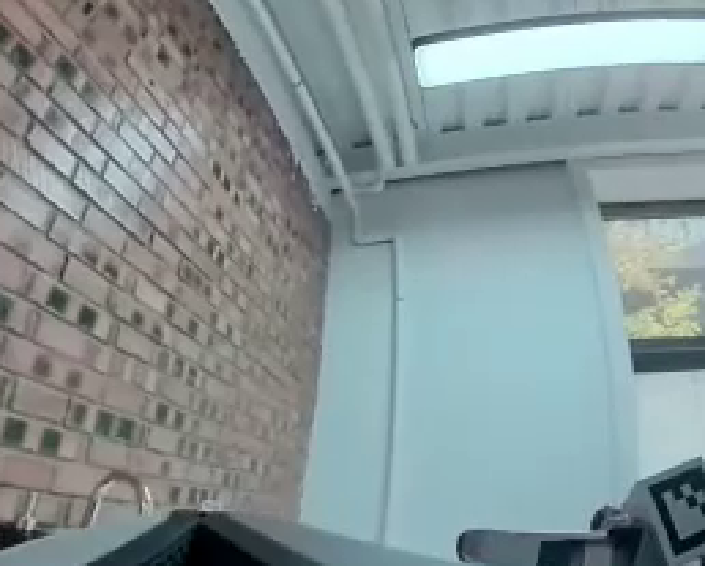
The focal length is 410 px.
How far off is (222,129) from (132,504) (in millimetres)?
1106

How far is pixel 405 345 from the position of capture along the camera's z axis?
200.9cm

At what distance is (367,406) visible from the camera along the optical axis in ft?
6.27

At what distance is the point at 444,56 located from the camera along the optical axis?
147.7cm

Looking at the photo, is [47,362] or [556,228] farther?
[556,228]

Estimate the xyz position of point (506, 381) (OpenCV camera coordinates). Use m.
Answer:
(0.678, 0.409, 1.843)

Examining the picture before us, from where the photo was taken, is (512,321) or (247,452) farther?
(512,321)

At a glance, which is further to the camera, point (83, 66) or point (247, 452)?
point (247, 452)

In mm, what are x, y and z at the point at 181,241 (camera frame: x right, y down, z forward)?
(-420, -110, 976)

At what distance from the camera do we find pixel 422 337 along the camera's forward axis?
2.01 metres

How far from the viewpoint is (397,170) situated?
92.87 inches

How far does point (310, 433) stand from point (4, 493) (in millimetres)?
1548

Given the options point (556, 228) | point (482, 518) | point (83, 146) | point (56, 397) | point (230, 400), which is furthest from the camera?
point (556, 228)

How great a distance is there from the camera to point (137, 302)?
799mm

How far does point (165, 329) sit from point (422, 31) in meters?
1.75

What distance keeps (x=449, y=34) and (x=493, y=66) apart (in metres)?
0.21

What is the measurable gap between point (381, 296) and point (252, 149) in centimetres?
102.8

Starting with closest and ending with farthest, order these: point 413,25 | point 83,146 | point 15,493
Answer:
point 15,493, point 83,146, point 413,25

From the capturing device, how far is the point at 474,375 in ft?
6.17

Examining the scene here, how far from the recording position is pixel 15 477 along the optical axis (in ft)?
1.51

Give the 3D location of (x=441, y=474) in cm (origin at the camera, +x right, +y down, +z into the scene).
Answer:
(40.5, 78.1, 171.3)

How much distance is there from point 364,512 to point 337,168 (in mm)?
1576

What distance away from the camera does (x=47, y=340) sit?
55.6 cm
